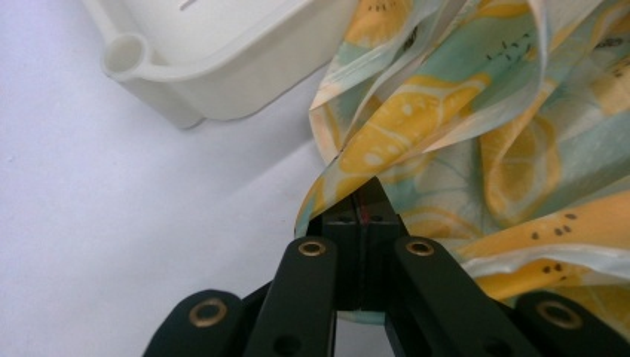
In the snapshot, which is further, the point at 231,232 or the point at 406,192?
the point at 231,232

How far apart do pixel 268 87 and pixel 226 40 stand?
4.0cm

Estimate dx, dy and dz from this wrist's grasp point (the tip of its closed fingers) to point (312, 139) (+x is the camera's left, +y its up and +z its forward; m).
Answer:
(0.011, 0.021, 0.008)

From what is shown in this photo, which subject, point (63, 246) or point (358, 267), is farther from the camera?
point (63, 246)

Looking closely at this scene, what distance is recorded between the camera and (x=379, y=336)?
9.7 cm

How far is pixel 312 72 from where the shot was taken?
0.415 feet

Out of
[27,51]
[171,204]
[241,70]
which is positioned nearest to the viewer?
[241,70]

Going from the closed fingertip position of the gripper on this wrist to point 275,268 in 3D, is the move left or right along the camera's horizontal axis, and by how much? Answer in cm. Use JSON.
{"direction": "left", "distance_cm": 2.4}

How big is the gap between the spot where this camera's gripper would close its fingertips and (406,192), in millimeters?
26

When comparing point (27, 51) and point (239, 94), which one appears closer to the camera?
point (239, 94)

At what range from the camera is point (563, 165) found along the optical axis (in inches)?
3.76

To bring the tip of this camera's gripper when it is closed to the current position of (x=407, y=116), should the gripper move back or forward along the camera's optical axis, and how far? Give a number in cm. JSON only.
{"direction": "back", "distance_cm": 3.6}

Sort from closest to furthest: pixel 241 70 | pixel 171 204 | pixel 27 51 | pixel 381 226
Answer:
pixel 381 226, pixel 241 70, pixel 171 204, pixel 27 51

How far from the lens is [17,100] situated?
149mm

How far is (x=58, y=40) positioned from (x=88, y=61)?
24 millimetres

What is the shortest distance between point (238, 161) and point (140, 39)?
5.0 cm

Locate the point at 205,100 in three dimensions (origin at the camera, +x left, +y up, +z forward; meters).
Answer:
(0.036, 0.026, 0.107)

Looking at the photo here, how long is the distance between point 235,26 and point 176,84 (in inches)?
2.25

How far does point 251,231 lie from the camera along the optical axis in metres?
0.11

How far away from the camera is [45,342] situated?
0.11 metres

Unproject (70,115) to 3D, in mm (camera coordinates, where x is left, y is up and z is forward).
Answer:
(108, 28, 142)

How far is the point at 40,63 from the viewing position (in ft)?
0.50

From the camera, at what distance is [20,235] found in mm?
128

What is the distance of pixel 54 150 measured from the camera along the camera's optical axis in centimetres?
13.8

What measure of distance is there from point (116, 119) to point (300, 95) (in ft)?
0.26

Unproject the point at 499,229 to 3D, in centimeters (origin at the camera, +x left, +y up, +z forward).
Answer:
(-5.0, -1.4, 8.7)

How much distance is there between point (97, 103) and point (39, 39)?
5.6cm
